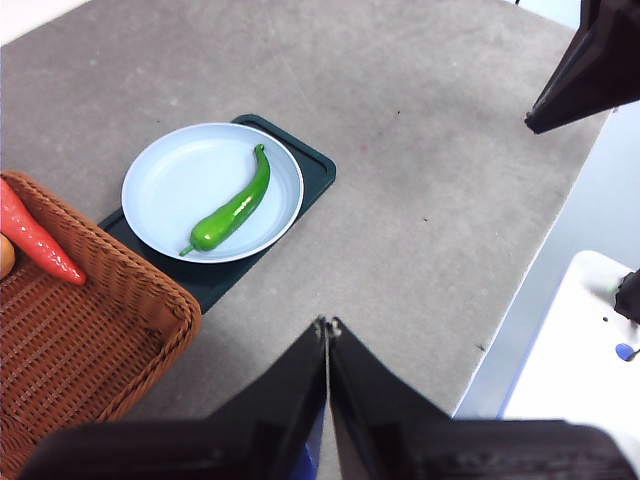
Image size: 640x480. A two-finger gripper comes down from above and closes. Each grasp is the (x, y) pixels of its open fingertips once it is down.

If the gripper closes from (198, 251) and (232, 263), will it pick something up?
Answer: No

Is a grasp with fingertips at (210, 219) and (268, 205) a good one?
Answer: No

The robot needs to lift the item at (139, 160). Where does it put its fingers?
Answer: [[229, 191], [251, 234]]

